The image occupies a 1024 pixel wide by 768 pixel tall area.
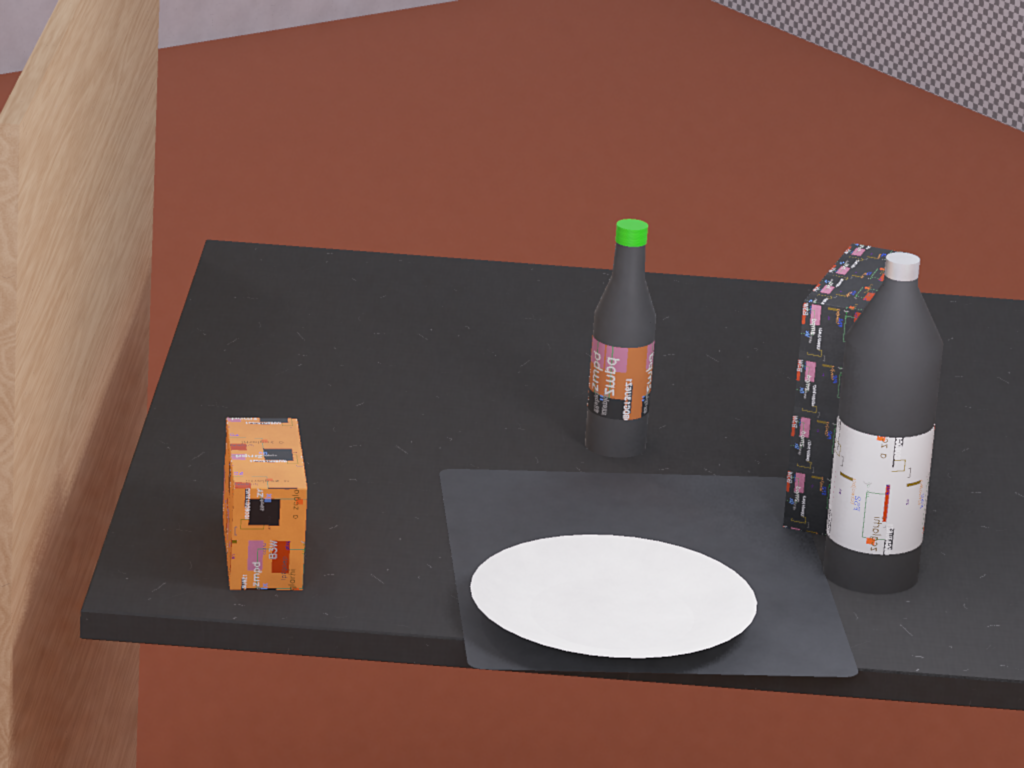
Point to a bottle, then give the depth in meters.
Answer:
[884,438], 3.762 meters

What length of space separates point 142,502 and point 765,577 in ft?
1.923

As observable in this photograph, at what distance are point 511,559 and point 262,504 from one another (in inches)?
9.47

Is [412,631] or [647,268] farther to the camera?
[647,268]

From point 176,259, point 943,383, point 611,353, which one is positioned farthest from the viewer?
point 176,259

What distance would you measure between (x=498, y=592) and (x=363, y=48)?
12.534ft

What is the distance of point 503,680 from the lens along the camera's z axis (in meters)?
5.144

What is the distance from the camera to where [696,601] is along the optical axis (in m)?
3.765

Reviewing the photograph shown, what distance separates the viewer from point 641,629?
3710 millimetres

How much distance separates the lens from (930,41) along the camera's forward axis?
740.9cm

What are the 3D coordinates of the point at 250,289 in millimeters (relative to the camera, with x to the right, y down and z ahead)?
(-278, -100, 4439)

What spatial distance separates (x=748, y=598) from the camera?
3.742 metres

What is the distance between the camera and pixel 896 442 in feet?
12.347

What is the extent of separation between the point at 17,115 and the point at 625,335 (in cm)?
74.7

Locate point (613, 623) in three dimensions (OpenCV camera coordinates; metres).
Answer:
(0.090, 0.213, 3.718)

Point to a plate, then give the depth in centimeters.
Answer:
[613, 596], 377.0 centimeters

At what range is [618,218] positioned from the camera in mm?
6722

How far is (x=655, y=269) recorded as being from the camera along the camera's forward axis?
6516 millimetres

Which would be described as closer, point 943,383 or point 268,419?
point 268,419
